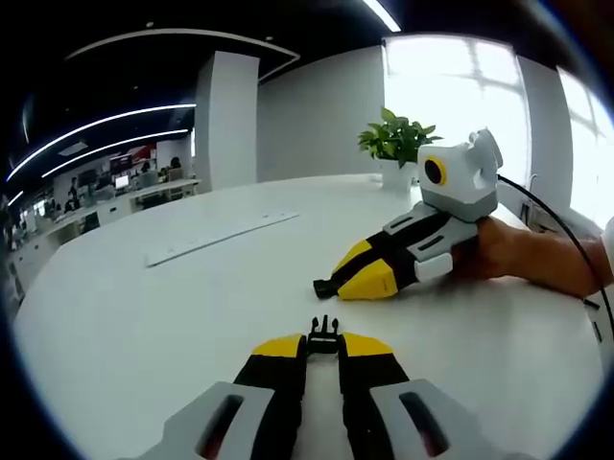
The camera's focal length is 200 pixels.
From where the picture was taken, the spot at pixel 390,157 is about 760 mm away.
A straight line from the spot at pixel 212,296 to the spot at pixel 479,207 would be 252 mm long.
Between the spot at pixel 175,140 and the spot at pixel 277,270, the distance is 6728 mm.
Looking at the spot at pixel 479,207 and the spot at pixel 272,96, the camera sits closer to the spot at pixel 479,207.
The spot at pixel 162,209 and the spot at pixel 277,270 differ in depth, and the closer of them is the spot at pixel 277,270.
